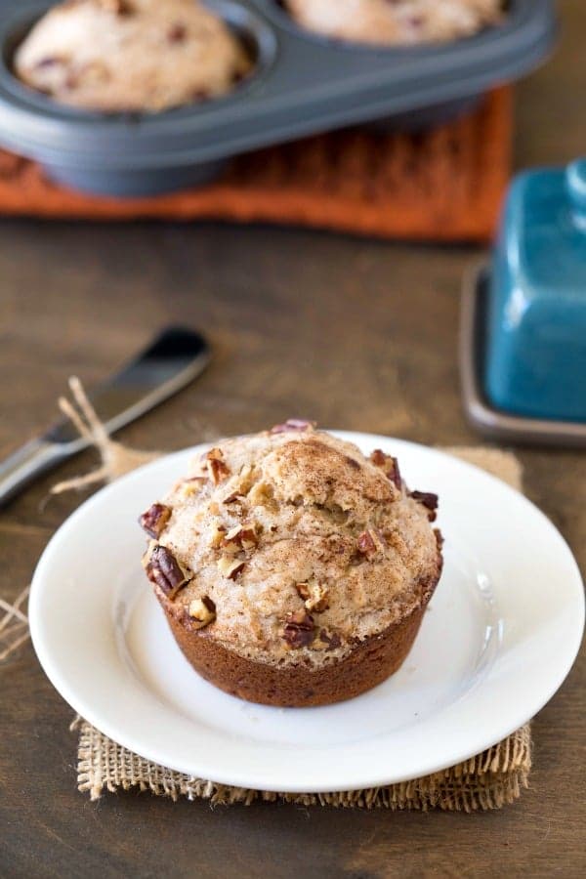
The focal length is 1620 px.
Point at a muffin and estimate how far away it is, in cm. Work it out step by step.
Position in the image: (292, 565)
Endpoints: (151, 541), (433, 591)
Span in pixels = sqrt((433 - 151)**2 + (591 - 541)**2) = 286 px
Actual span ~ 8.4 cm
Depth = focal length * actual span / span in pixels = 1620 * 8.4 / 286 = 47.6 cm
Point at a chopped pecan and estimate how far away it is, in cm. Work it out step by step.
Position in the image: (166, 570)
Endpoints: (152, 548), (179, 589)
Span in pixels = sqrt((179 - 152)**2 + (589 - 548)**2) = 49 px
Actual span ~ 1.4 cm
Depth = focal length * actual span / span in pixels = 1620 * 1.4 / 49 = 46.3 cm
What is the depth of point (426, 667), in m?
0.501
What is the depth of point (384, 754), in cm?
44.8
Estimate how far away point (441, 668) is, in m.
0.501
